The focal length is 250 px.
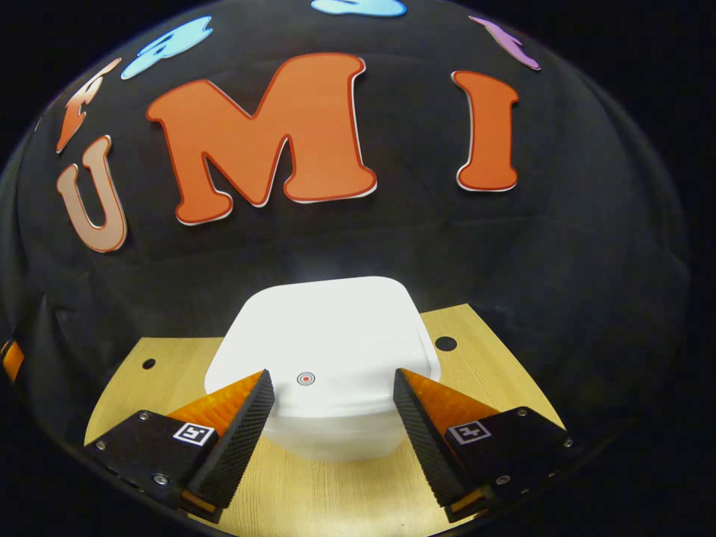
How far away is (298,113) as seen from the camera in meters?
0.260

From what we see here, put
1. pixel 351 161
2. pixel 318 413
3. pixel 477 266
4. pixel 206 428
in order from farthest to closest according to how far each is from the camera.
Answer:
pixel 477 266 > pixel 351 161 > pixel 318 413 > pixel 206 428

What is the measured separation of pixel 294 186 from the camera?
0.333 metres

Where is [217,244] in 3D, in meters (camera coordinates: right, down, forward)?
(-0.253, -0.052, 0.377)

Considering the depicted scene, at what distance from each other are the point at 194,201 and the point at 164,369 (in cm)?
52.9

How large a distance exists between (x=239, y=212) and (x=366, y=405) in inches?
14.22

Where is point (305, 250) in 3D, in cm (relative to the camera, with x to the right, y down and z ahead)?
(-9.5, -3.6, 42.4)

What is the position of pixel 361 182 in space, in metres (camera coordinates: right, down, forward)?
(0.008, -0.151, 0.349)

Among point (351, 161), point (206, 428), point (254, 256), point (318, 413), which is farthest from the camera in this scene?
point (254, 256)

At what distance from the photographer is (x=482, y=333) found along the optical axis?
1.861 ft

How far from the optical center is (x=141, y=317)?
18.38 inches

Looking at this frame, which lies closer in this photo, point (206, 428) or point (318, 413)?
point (206, 428)

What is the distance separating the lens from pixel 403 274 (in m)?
0.515

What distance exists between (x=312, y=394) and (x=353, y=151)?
13.49 inches

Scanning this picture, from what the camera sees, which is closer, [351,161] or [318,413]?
[318,413]

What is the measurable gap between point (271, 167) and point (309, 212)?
4.19 inches

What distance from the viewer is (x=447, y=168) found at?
360 millimetres

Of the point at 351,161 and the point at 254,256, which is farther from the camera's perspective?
the point at 254,256

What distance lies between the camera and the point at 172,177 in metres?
0.277

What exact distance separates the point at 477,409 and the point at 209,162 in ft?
1.397

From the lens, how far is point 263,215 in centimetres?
36.2

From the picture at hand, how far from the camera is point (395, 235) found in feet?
1.435

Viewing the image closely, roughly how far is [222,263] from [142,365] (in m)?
0.508
